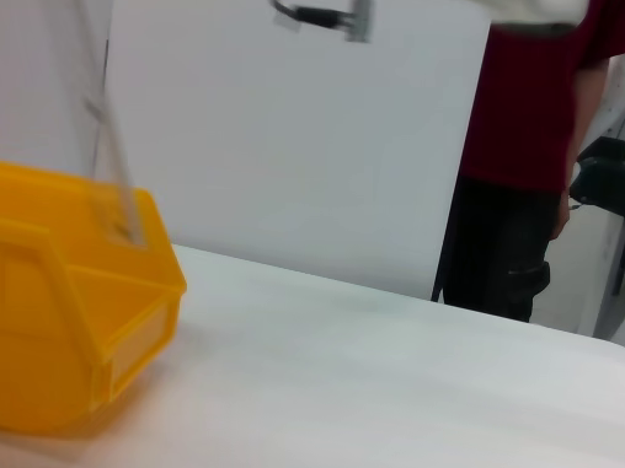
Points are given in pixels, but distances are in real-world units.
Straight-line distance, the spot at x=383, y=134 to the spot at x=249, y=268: 200 mm.
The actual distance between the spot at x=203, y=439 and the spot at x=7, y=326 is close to 131 mm.
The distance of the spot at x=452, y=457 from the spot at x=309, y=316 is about 233 mm.
